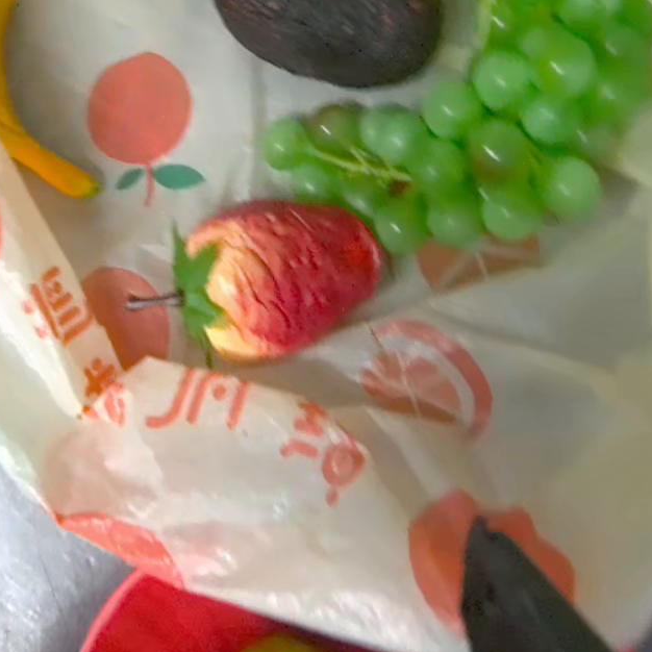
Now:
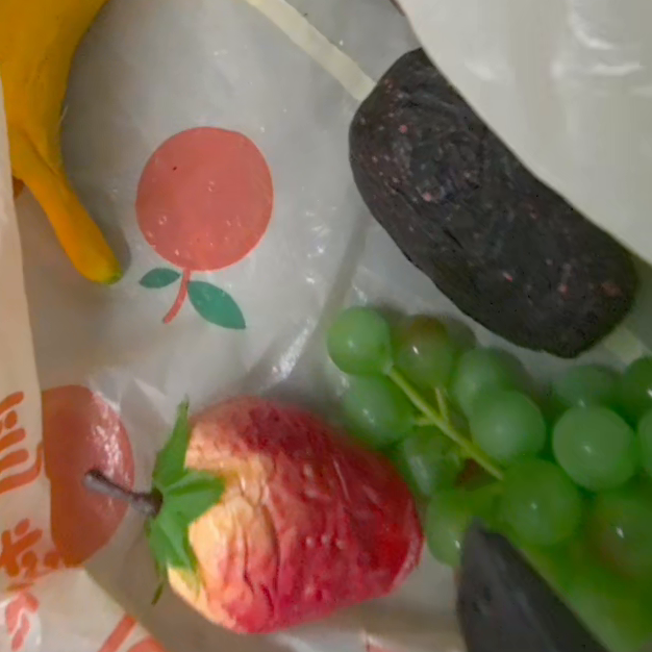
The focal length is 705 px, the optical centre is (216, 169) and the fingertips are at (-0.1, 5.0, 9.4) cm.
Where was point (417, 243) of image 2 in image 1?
[285, 45]
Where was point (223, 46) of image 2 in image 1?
[107, 1]
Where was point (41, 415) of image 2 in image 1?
[79, 285]
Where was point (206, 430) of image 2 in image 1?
[195, 233]
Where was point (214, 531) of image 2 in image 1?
[222, 281]
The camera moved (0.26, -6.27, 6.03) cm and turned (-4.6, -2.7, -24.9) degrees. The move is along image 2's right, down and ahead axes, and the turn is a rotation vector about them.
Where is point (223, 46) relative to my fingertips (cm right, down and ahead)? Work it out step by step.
In image 1: (107, 1)
Lens distortion: small
Corrected for the turn = (107, 1) rotated by (4.6, 2.7, 24.9) degrees = (232, -82)
Parallax in y = -82 - 46 = -128 px
Pixels from centre = -82 - 169 = -251 px
Depth = (focal length * move down - pixels from centre * move ahead) / parallax = (705 * (-6.27) - (-251) * 6.03) / (-128) = (-4420.35 - (-1513.53)) / (-128) = -2906.82 / (-128) = 22.7 cm
Right of the camera ≈ 0.2 cm
Down from the camera ≈ -3.7 cm
From the fingertips = (right, down, depth) - fingertips = (0.2, -3.7, 22.7) - (-0.1, 5.0, 9.4) = (0.3, -8.7, 13.3) cm
Between the fingers? no
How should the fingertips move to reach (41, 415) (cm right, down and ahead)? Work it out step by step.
In image 1: (79, 285)
Lens distortion: small
Corrected for the turn = (79, 285) rotated by (4.6, 2.7, 24.9) degrees = (90, 168)
Parallax in y = 168 - 415 = -247 px
Pixels from centre = 168 - 169 = -1 px
Depth = (focal length * move down - pixels from centre * move ahead) / parallax = (705 * (-6.27) - (-1) * 6.03) / (-247) = (-4420.35 - (-6.03)) / (-247) = -4414.32 / (-247) = 17.9 cm
Right of the camera ≈ -4.5 cm
Down from the camera ≈ 5.9 cm
From the fingertips = (right, down, depth) - fingertips = (-4.5, 5.9, 17.9) - (-0.1, 5.0, 9.4) = (-4.4, 0.9, 8.5) cm
Between the fingers? no
